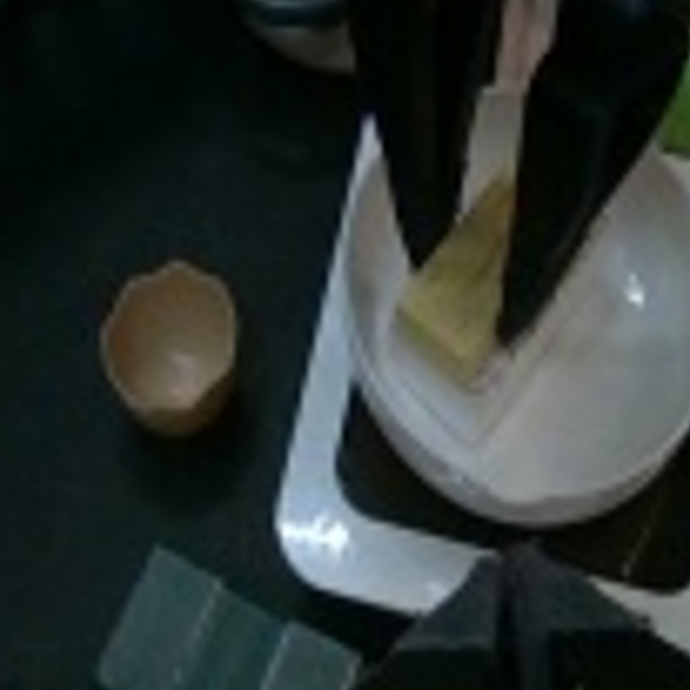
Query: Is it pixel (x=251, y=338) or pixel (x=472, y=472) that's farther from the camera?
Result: pixel (x=251, y=338)
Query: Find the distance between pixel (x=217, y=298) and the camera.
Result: It's 33.1 centimetres away.
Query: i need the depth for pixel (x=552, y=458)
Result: Approximately 28.8 centimetres.
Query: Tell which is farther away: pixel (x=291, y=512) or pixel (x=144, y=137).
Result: Pixel (x=144, y=137) lies farther out.
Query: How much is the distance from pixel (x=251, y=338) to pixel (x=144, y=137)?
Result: Looks like 7.4 centimetres.
